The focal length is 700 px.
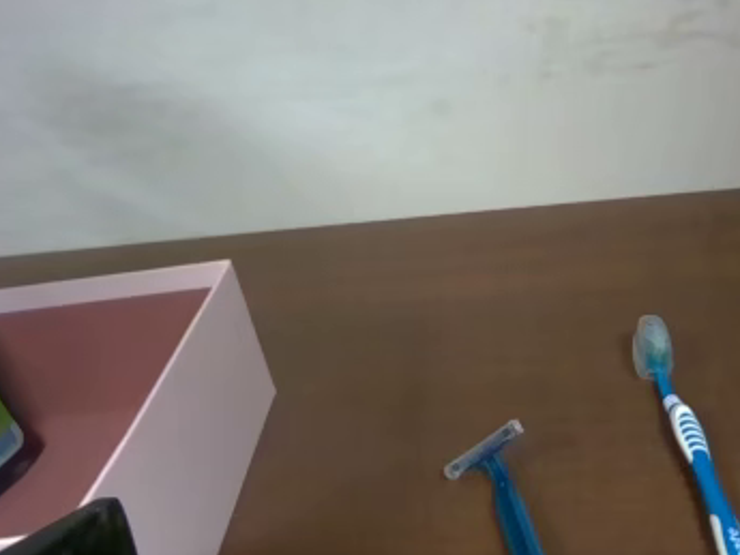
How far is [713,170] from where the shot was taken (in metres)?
0.569

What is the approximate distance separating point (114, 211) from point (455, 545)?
1.729ft

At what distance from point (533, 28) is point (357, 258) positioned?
0.773ft

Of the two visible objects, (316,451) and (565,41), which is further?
(565,41)

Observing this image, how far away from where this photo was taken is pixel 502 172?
2.002ft

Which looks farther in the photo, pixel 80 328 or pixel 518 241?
pixel 518 241

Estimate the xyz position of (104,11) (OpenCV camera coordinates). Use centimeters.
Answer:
(-21.9, -22.3, 61.8)

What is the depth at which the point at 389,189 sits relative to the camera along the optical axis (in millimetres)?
641

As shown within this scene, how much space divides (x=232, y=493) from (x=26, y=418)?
0.180 metres

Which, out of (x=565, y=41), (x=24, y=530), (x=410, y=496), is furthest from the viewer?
(x=565, y=41)

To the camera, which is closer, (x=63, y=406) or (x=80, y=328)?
(x=80, y=328)

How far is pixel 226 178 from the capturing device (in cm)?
67.0

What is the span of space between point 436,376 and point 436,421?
4.2 centimetres

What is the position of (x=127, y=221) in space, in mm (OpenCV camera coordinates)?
(-231, -54, 715)

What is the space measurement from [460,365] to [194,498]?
0.175 meters

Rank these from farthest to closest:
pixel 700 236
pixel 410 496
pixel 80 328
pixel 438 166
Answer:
pixel 438 166 > pixel 700 236 > pixel 80 328 > pixel 410 496

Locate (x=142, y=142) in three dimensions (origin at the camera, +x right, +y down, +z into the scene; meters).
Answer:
(-0.204, -0.124, 0.670)

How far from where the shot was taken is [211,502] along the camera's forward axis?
1.101 feet

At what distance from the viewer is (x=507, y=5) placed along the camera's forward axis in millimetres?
544

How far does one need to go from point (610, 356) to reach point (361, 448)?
15.5cm

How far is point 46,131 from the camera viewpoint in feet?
2.246

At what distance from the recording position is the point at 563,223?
0.572 metres

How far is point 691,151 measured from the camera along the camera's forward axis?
0.565 meters
